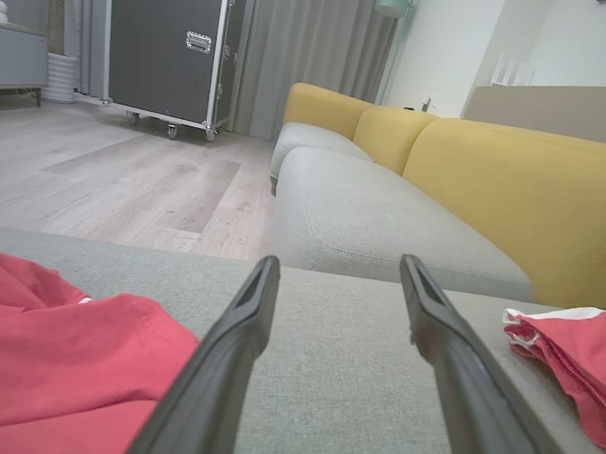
closest between the wooden floor seen at <92, 171> and the point at <593, 243> = The point at <593, 243>.
3D dist the wooden floor seen at <92, 171> to the point at <494, 36> = 2.07 metres.
the point at <55, 38> vs the point at <32, 248> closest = The point at <32, 248>.
dist the point at <339, 144> to the point at <593, 243> = 1.51 metres.
